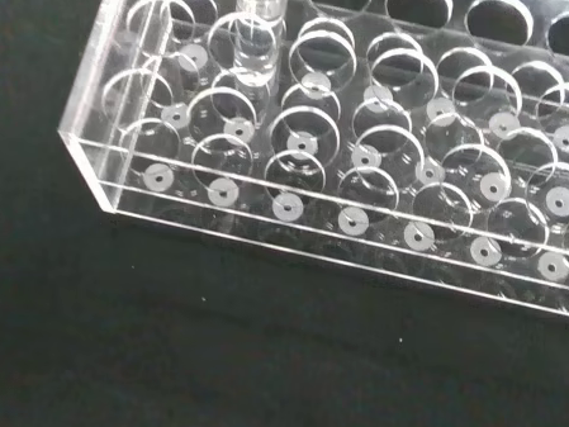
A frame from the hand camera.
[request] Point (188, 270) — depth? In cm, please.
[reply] about 27.2 cm
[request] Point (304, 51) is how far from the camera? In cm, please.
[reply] about 27.6 cm
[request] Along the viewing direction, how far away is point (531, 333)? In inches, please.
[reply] about 10.8 in
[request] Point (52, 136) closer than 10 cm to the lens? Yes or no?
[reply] no
